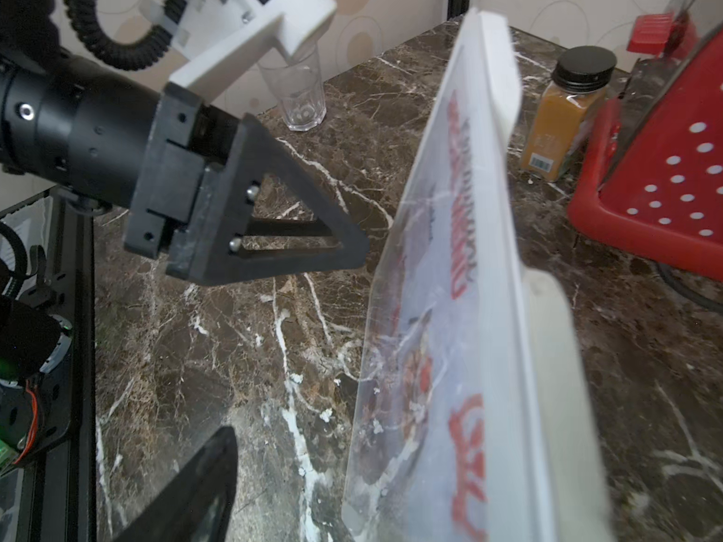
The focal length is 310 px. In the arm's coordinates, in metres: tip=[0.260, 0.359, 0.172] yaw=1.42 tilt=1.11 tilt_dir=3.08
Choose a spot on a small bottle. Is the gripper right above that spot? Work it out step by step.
Small bottle: pixel (571, 102)
Where the gripper would land: (381, 481)
Offset right in the picture ≈ 0.186 m
Offset up in the picture ≈ 0.248 m
Picture right, in the arm's axes = (cos(yaw), sin(yaw)) = (cos(1.42), sin(1.42)) = (0.150, 0.989)
Picture up, in the arm's axes = (-sin(yaw), cos(yaw)) = (-0.989, 0.150)
Move = offset right × picture right + offset up × picture up = 0.186 × (0.150, 0.989) + 0.248 × (-0.989, 0.150) = (-0.217, 0.221) m
Target = tip + move = (0.260, 0.359) + (-0.217, 0.221) = (0.043, 0.580) m
Length of the move = √((-0.217)² + 0.221²) = 0.310 m
Lined up (within 0.02 m)? 0.310 ≥ 0.02, so no
